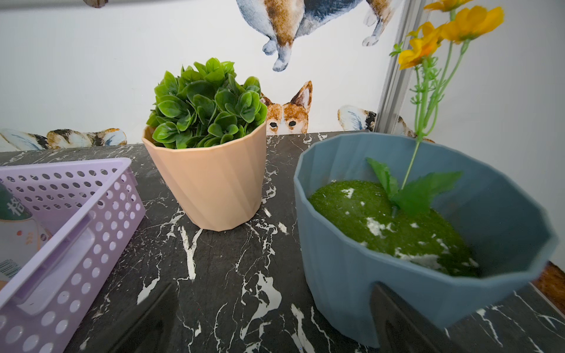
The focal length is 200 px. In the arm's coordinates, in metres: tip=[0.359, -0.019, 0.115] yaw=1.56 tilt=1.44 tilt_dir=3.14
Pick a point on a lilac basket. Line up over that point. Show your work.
Lilac basket: pixel (89, 181)
Going straight down, the gripper lands: below the image
Gap right in the image ~ -0.252 m
Gap up in the image ~ 0.164 m
Image right, in the arm's axes = (cos(yaw), sin(yaw)) = (cos(1.56), sin(1.56)) = (0.011, 1.000)
Image up, in the arm's axes = (-sin(yaw), cos(yaw)) = (-1.000, 0.011)
Move = gap right * image right + gap up * image up = -0.252 * (0.011, 1.000) + 0.164 * (-1.000, 0.011) = (-0.167, -0.250) m
Goal = tip + move = (0.359, -0.019) + (-0.167, -0.250) = (0.192, -0.269) m
Length of the move = sqrt((-0.167)**2 + (-0.250)**2) = 0.301 m
Lined up to begin with (within 0.02 m)? 0.301 >= 0.02, so no
